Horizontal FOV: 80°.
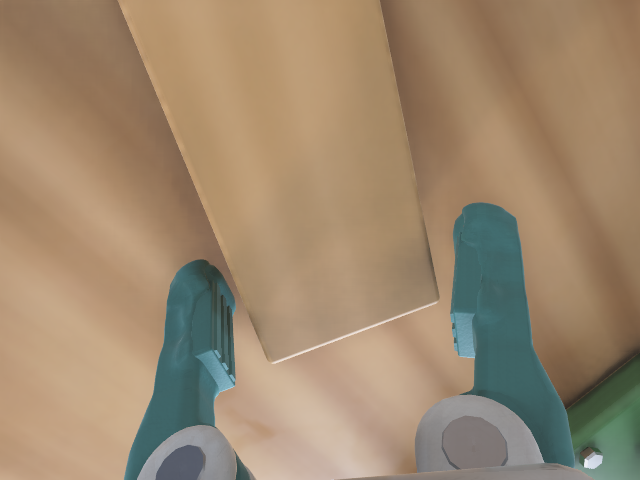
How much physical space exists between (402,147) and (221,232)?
0.170 feet

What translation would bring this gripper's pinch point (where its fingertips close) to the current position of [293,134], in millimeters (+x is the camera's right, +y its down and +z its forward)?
(-11, -32, -30)

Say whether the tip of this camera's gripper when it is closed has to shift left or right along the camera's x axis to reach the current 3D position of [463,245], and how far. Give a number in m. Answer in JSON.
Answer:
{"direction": "right", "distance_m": 0.032}

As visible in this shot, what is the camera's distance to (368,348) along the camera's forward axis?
17.7 cm

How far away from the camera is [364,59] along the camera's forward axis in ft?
0.298

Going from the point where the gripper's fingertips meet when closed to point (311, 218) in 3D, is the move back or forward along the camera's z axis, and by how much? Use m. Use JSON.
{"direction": "back", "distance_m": 0.023}

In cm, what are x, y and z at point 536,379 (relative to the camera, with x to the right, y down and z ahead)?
(3.7, 2.4, 6.5)

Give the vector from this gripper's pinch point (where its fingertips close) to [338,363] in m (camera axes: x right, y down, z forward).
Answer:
(0.004, 0.051, 0.053)

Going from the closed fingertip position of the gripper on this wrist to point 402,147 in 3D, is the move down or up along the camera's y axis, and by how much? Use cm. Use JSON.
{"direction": "up", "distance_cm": 3.0}

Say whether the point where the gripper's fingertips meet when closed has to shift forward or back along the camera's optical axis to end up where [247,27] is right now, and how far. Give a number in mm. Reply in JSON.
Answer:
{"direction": "back", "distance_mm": 39}

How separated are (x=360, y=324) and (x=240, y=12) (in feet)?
0.282

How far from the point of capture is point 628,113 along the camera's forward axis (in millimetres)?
165

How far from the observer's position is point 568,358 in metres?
0.203

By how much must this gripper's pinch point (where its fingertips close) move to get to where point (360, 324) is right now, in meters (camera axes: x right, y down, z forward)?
(0.007, 0.019, -0.010)

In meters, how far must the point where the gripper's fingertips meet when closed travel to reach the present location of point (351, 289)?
0.017

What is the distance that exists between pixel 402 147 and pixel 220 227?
51 mm

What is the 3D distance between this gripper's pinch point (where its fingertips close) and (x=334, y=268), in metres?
0.017

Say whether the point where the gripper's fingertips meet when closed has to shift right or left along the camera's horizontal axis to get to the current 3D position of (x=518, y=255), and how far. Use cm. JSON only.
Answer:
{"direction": "right", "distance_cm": 4.3}

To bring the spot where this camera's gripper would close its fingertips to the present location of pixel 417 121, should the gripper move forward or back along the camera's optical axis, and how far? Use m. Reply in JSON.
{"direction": "forward", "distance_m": 0.026}

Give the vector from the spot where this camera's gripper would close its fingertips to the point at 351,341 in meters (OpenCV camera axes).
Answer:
(0.009, 0.040, 0.051)
